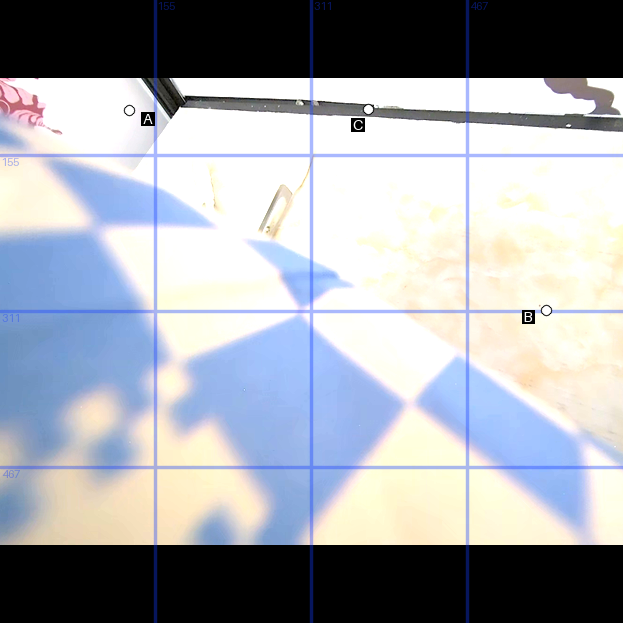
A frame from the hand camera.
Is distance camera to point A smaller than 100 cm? Yes.
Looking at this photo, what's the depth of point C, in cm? Estimated at 41.6 cm.
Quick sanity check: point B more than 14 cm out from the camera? Yes.
